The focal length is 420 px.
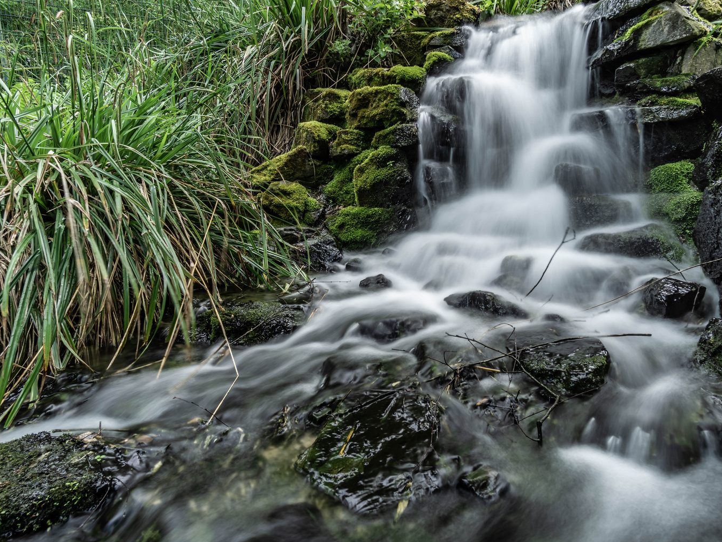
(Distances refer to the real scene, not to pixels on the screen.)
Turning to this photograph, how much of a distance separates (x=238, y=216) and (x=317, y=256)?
955 mm

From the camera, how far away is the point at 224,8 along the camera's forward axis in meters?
5.65

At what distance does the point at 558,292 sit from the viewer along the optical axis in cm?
312

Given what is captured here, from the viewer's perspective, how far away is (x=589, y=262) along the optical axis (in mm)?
3260

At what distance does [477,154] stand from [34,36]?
4092 millimetres

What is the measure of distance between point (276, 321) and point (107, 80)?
2351 mm

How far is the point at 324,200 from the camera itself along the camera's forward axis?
477 centimetres

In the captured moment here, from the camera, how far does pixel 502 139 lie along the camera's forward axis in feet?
16.3

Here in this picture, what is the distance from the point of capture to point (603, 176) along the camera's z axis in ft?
13.7

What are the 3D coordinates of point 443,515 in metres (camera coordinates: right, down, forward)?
(0.28, 0.82, 1.41)

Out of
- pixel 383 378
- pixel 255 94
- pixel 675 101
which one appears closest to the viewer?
pixel 383 378

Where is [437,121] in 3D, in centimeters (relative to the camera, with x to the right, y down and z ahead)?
(88, -170, 473)

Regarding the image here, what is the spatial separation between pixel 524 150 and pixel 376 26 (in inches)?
101

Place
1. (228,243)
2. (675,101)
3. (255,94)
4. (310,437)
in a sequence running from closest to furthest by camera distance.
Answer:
(310,437) → (228,243) → (675,101) → (255,94)

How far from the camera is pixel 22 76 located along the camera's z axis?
122 inches

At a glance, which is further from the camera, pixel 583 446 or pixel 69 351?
pixel 69 351

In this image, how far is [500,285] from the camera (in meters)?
3.32

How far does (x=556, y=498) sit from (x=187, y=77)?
5.44 meters

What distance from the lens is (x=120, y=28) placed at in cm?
283

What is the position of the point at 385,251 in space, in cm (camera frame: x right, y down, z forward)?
(26, -21, 430)

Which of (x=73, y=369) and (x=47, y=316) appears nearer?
(x=47, y=316)

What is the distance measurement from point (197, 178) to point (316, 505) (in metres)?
2.41

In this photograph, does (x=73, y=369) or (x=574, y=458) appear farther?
(x=73, y=369)
